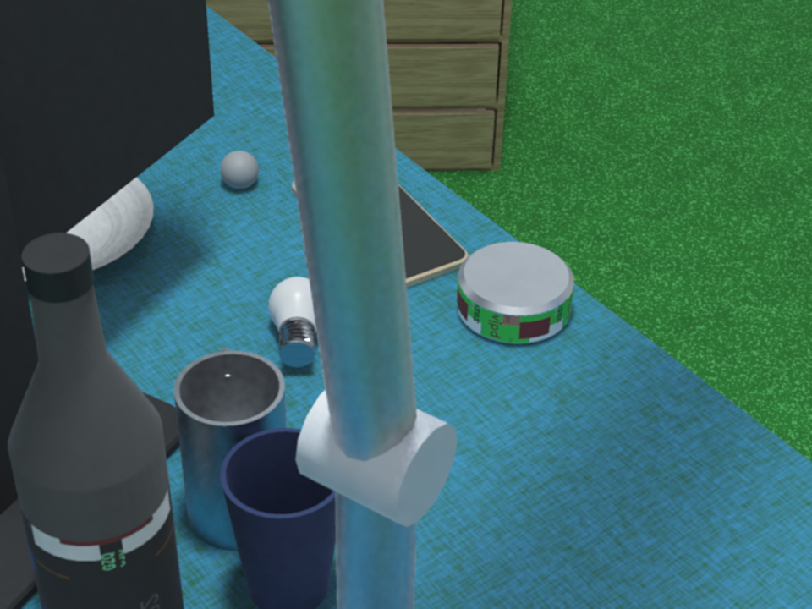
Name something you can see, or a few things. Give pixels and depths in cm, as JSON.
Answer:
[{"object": "cup", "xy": [279, 542], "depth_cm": 84.1}, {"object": "bottle", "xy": [89, 453], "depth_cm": 71.4}]

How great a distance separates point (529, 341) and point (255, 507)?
0.905ft

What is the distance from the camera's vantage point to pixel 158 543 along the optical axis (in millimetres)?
772

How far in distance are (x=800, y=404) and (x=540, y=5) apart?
118.7 centimetres

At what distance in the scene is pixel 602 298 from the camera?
7.515 ft

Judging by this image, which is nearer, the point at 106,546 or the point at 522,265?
the point at 106,546

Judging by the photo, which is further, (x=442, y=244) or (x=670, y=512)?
(x=442, y=244)

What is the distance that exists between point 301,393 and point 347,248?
0.455 meters

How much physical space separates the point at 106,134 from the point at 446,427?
0.357 m

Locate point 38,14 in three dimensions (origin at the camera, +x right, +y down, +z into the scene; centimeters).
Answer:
(-20.9, -16.5, 85.4)

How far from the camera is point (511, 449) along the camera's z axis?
100.8 centimetres

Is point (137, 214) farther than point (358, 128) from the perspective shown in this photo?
Yes

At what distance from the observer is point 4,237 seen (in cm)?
85.2

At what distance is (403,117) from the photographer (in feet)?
8.072

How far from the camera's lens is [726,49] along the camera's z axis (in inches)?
113.33

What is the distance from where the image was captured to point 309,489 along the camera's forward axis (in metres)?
0.897

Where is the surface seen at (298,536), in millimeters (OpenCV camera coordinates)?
(-60, 130, 840)

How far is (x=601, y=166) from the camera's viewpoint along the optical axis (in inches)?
101.00
